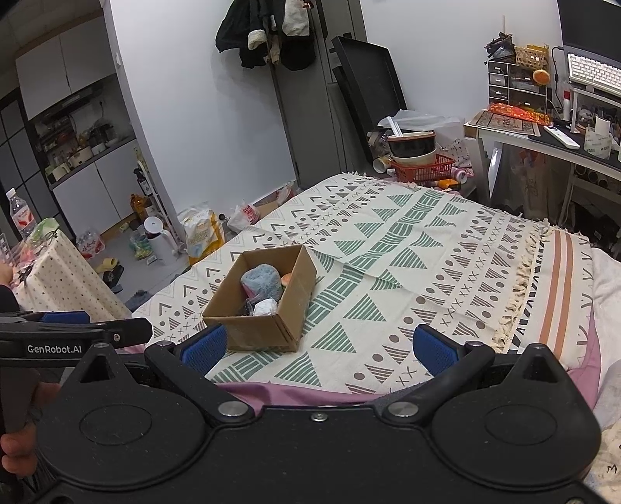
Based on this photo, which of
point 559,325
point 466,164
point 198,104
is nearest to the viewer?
point 559,325

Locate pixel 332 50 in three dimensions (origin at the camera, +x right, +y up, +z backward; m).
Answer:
(0.072, 1.067, -1.234)

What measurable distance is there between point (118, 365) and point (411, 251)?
612 mm

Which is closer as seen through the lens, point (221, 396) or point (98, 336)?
point (221, 396)

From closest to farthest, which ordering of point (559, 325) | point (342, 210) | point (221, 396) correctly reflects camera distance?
point (221, 396), point (559, 325), point (342, 210)

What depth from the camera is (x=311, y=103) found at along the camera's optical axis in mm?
1575

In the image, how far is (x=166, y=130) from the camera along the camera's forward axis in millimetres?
1314

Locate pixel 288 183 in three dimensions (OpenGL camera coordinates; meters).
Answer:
(-0.211, 0.506, -1.999)

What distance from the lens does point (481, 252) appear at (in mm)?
569

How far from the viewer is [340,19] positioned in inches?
42.42

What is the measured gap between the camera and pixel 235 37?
1181 mm

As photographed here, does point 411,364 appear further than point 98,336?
Yes

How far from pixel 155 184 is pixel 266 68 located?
1008 millimetres

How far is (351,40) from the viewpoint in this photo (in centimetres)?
89.8

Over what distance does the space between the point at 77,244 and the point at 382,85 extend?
257.3cm

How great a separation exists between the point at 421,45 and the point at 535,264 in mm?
998

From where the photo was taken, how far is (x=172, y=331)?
59.4 centimetres

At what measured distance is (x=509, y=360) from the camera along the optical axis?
0.076 meters

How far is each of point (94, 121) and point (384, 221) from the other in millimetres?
2985

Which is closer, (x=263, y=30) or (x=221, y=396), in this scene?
(x=221, y=396)

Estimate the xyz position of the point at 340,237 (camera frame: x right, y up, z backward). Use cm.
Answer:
(5.6, 4.5, -73.6)

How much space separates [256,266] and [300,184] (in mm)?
1546

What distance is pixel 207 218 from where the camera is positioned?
1.490 metres
